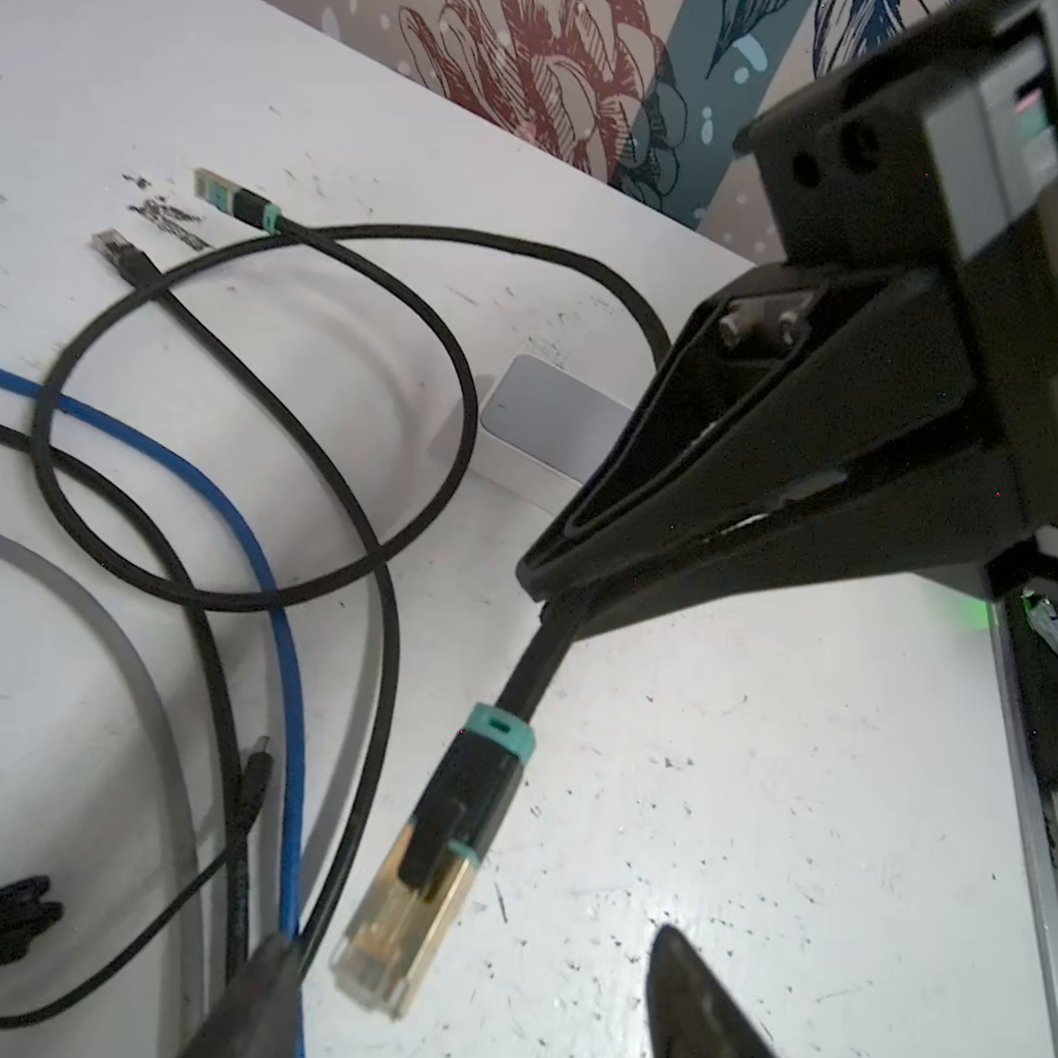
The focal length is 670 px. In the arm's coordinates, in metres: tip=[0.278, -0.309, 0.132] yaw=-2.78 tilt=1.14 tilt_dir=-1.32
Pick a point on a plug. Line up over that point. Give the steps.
Plug: pixel (405, 922)
Going straight down, the gripper lands at: (355, 1050)
Offset right in the picture ≈ -0.009 m (measured in the arm's xy plane; from this camera angle, the point appears right of the landing spot)
Offset up in the picture ≈ 0.005 m
Picture right, in the arm's axes = (cos(yaw), sin(yaw)) = (cos(-2.78), sin(-2.78)) = (-0.935, -0.354)
Picture up, in the arm's axes = (-sin(yaw), cos(yaw)) = (0.354, -0.935)
Move = offset right · picture right + offset up · picture up = -0.009 · (-0.935, -0.354) + 0.005 · (0.354, -0.935) = (0.010, -0.001) m
New position = tip + move = (0.278, -0.309) + (0.010, -0.001) = (0.288, -0.310) m
Length of the move = √(0.010² + (-0.001)²) = 0.010 m
Lined up before the move (within 0.02 m)? 0.010 < 0.02, so yes
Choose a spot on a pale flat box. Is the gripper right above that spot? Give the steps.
Pale flat box: pixel (551, 423)
Going straight down, the gripper lands at: (355, 1050)
Offset right in the picture ≈ 0.067 m
Offset up in the picture ≈ 0.231 m
Picture right, in the arm's axes = (cos(yaw), sin(yaw)) = (cos(-2.78), sin(-2.78)) = (-0.935, -0.354)
Picture up, in the arm's axes = (-sin(yaw), cos(yaw)) = (0.354, -0.935)
Move = offset right · picture right + offset up · picture up = 0.067 · (-0.935, -0.354) + 0.231 · (0.354, -0.935) = (0.019, -0.240) m
New position = tip + move = (0.278, -0.309) + (0.019, -0.240) = (0.297, -0.549) m
Length of the move = √(0.019² + (-0.240)²) = 0.241 m
Lined up (within 0.02 m)? 0.241 ≥ 0.02, so no
